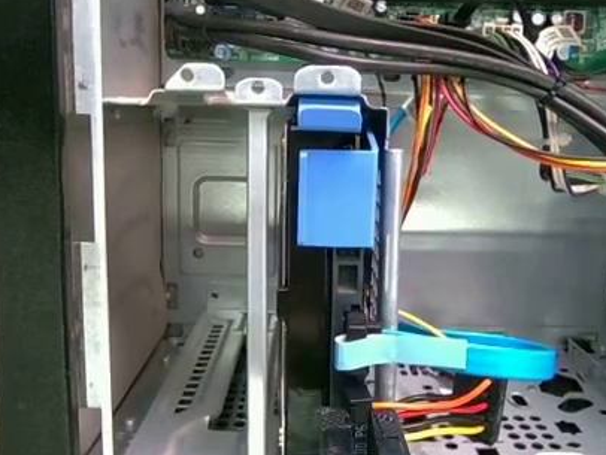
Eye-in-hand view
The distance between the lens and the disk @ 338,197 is 0.157 metres.
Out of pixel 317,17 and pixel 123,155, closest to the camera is pixel 317,17.
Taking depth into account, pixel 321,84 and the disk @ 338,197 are 0.030 metres apart.
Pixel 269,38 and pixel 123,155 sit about 0.080 metres from each other.
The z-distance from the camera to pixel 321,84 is 0.150 metres.
